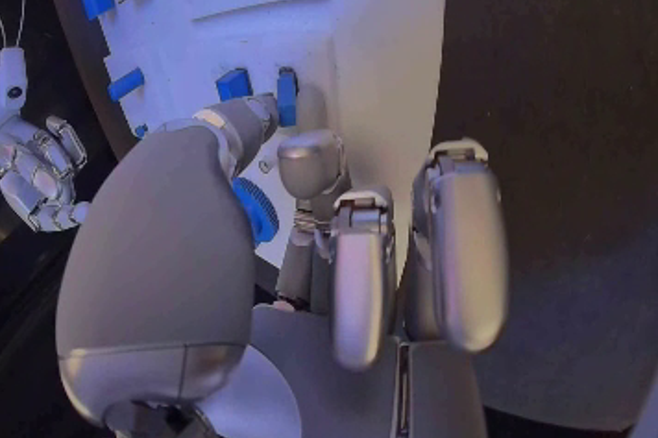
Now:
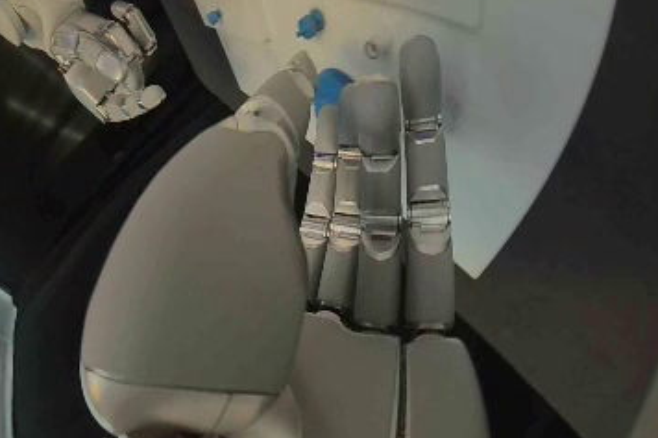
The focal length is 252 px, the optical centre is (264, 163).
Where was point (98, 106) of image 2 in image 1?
[31, 215]
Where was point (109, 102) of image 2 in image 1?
[42, 212]
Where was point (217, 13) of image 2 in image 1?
[143, 128]
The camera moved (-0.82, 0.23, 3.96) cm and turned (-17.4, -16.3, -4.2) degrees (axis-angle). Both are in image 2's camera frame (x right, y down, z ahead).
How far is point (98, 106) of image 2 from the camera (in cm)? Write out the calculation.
Same point in image 1: (31, 215)
Lens distortion: too large to triangulate
Estimated depth ≈ 24.4 cm
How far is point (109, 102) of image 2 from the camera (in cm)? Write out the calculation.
Same point in image 1: (42, 212)
Lens distortion: too large to triangulate
Estimated depth ≈ 24.6 cm
